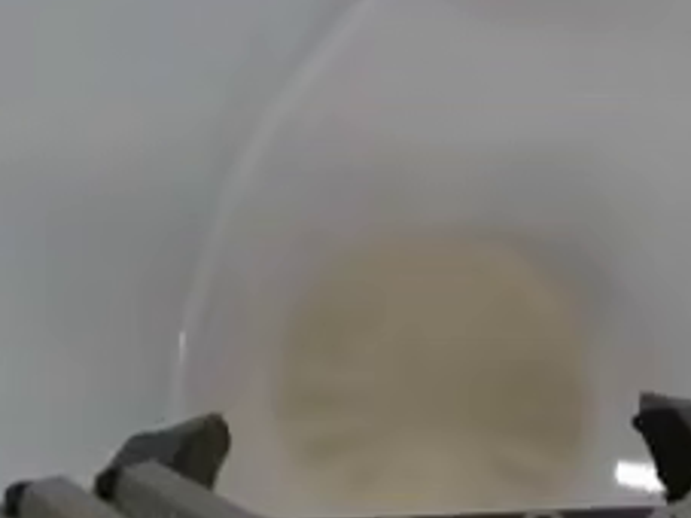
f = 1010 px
Operator: Camera distance of the point at pixel (x=430, y=345), in centimeters?
Robot: Estimated at 26.9 cm.
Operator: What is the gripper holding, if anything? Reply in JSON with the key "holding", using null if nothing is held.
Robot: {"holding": null}
Operator: What's the depth of the surface at (x=217, y=126) in this frame, in centimeters?
Robot: Close to 27.1 cm.
Operator: From this vantage point, how far off is the surface at (x=74, y=510), in centimeters?
Robot: The depth is 17.1 cm.
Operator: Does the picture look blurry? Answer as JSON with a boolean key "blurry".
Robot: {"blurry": true}
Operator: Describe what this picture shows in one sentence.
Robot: A close view from above shows a roundish beige shape inside a pale, bowl-like container, with dark gripper tips at the bottom corners.
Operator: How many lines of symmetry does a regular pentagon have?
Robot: A regular pentagon has five lines of symmetry.
